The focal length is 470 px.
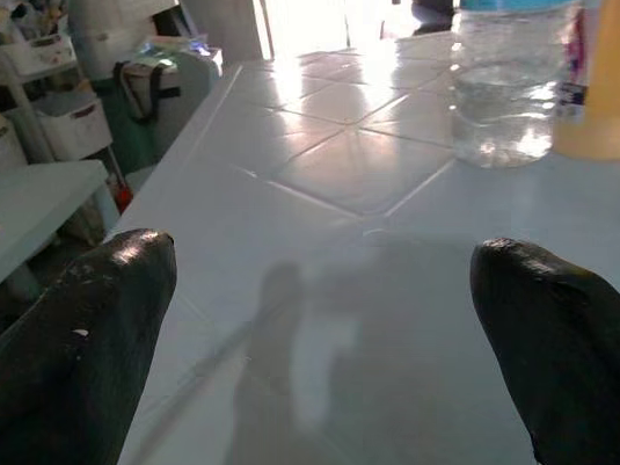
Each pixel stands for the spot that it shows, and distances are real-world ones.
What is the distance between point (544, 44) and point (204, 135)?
0.287 m

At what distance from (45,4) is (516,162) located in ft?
4.766

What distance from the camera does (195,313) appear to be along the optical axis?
20.6 cm

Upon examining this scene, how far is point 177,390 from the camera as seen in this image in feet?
0.557

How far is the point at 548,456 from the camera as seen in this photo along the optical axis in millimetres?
76

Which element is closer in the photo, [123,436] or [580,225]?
[123,436]

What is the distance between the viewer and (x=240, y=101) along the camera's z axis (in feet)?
1.702

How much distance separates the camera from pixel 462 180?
284 mm

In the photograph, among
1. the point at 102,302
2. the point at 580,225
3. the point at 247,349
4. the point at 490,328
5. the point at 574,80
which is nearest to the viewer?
the point at 102,302

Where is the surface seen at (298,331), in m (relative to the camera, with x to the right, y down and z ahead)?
(-0.005, 0.039, 0.188)

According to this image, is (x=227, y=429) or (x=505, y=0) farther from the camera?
(x=505, y=0)

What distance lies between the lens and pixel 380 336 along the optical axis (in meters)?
0.180

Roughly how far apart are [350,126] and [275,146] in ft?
0.222

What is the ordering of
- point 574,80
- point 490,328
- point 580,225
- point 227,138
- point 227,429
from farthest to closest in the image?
point 227,138
point 574,80
point 580,225
point 227,429
point 490,328

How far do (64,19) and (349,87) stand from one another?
1224mm

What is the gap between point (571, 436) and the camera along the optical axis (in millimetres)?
70

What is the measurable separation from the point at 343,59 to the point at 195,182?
0.388 metres

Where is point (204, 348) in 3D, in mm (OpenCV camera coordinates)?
(-42, 46, 186)

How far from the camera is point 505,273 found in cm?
8.5

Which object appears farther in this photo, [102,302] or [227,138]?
[227,138]

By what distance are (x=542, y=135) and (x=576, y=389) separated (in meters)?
0.249

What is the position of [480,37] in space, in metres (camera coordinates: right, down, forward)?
(0.092, -0.106, 0.257)

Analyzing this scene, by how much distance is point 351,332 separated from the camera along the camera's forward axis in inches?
7.22
